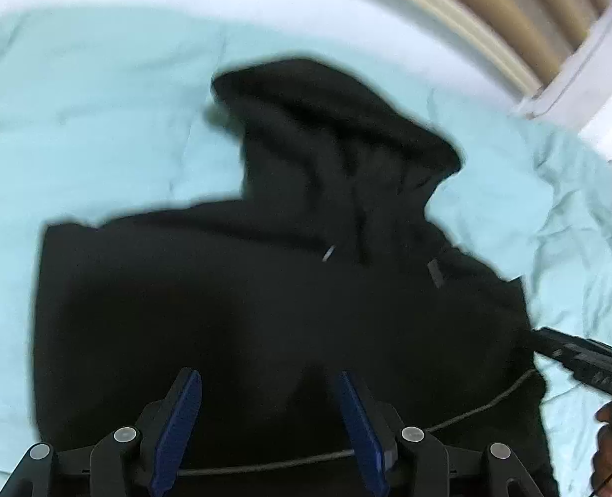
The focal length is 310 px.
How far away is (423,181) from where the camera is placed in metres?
0.34

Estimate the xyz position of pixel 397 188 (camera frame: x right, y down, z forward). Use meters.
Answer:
(0.099, -0.067, 0.321)

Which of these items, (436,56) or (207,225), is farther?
(436,56)

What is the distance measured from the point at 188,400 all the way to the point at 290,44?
52.4 centimetres

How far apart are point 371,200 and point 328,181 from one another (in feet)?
0.16

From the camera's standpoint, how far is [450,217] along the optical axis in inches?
16.23

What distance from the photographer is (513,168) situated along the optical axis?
0.54 meters

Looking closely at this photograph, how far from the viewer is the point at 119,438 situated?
0.06m

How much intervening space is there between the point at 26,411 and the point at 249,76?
14.02 inches

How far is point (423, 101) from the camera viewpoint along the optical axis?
50.8cm

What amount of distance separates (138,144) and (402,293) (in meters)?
0.27

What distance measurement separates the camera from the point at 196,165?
277 mm

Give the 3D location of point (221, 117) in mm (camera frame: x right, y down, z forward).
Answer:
(-92, -154, 324)

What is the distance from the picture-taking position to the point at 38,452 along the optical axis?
4.6cm

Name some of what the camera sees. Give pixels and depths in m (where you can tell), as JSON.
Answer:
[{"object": "thin cable", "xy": [465, 415]}, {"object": "light blue bed sheet", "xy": [4, 177]}, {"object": "black hooded jacket", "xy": [279, 302], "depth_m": 0.183}]

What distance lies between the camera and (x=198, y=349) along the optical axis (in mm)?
154

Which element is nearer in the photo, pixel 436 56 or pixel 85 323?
pixel 85 323
